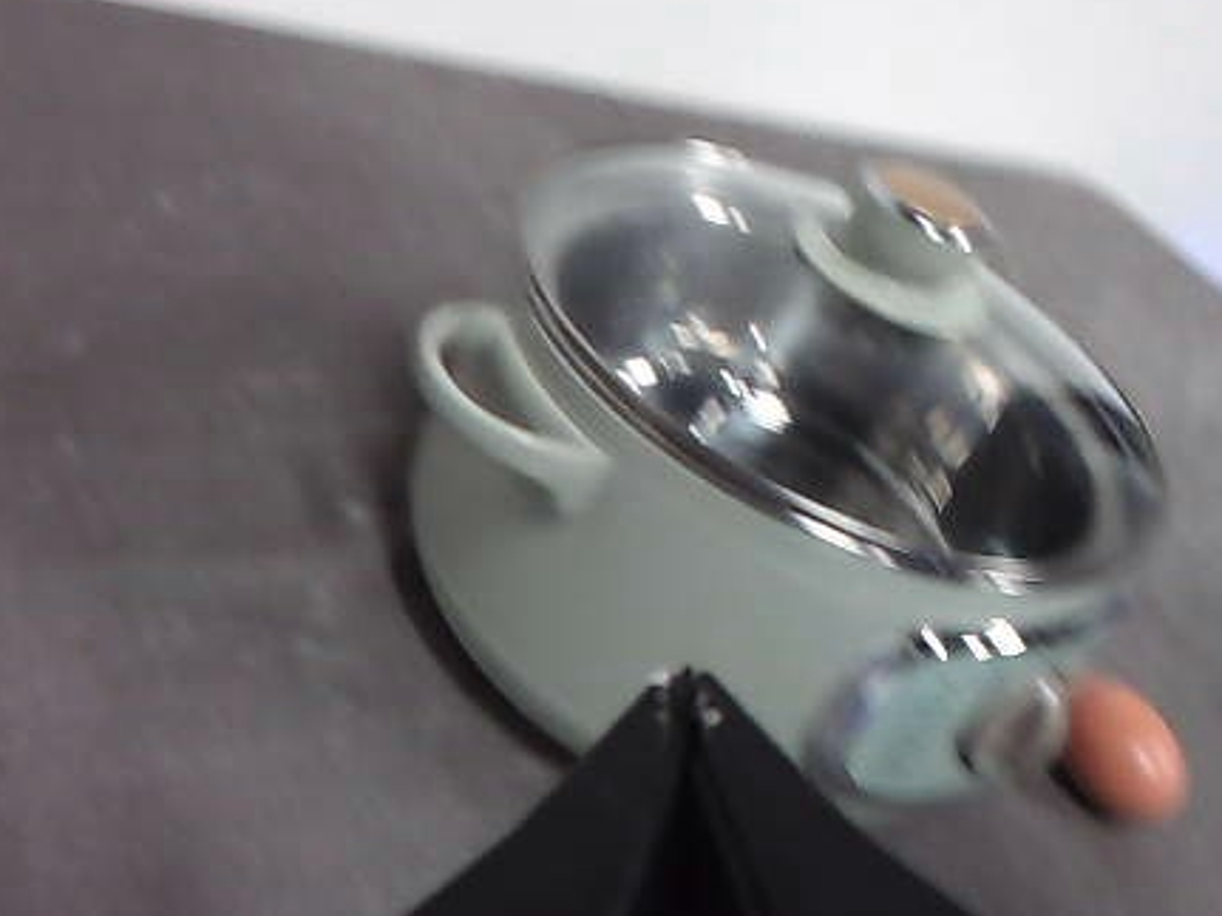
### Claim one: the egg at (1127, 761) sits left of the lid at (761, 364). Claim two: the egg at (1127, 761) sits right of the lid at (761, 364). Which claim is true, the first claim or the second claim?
the second claim

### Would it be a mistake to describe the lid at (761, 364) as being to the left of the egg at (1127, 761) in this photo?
no

